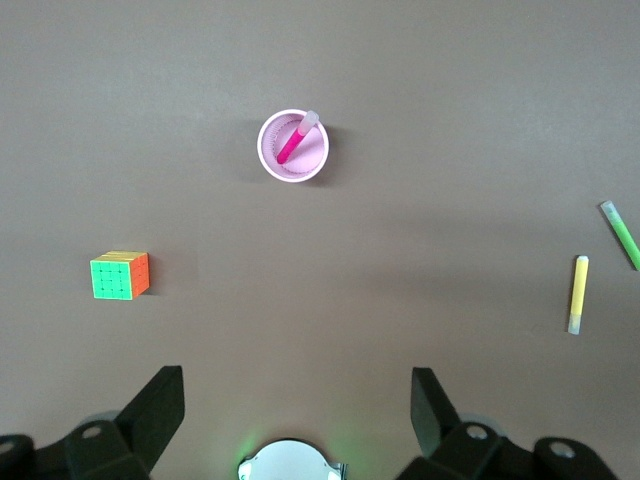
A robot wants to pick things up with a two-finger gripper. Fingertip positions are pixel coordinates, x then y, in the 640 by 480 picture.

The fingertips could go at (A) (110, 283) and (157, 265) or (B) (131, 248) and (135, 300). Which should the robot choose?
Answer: B

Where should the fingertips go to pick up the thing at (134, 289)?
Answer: [[102, 251], [146, 292]]

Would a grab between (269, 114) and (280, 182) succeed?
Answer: Yes

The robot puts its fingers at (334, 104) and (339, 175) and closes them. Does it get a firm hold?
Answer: No

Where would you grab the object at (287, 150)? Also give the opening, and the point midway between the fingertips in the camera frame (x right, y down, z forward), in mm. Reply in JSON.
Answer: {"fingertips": [[280, 96], [290, 162]], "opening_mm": 84, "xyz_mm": [-48, -148, 501]}

